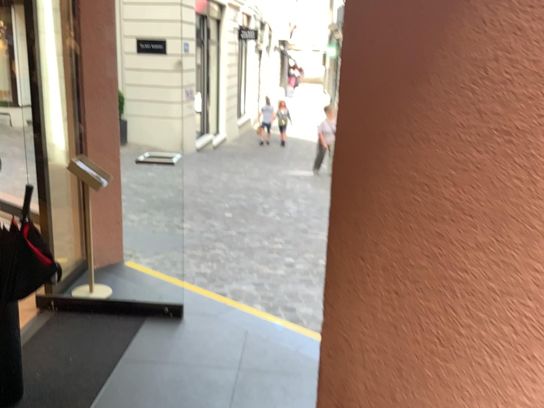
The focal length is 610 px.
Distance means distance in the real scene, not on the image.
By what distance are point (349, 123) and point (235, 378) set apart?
143 cm

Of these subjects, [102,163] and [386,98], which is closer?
[386,98]

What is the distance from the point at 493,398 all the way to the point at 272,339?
1.57 metres

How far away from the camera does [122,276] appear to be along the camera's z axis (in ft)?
12.8

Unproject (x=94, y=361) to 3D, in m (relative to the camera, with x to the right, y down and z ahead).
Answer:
(-0.88, 0.78, 2.93)

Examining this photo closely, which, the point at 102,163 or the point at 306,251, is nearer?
the point at 102,163

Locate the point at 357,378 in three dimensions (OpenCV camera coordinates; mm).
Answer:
(312, 637, 2211)

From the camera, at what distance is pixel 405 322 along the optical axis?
2033mm

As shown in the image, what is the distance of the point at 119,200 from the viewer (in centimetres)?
445

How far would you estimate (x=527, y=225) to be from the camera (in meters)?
1.71

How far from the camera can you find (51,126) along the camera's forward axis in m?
4.14

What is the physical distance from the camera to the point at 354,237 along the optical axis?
83.4 inches

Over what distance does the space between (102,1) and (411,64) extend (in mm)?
2790

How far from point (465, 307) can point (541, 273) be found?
0.26m

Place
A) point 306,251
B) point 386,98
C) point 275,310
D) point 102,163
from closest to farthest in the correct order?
point 386,98 → point 275,310 → point 102,163 → point 306,251

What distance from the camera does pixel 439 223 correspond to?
74.4 inches

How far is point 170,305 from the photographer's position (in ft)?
11.5

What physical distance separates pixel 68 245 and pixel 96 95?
1052mm

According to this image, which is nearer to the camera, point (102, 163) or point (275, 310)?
point (275, 310)

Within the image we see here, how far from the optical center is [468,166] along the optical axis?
1798 millimetres

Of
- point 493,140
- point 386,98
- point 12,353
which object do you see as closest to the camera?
point 493,140

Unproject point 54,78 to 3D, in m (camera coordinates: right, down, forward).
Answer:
(-1.46, -0.84, 4.02)

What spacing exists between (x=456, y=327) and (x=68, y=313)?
92.1 inches
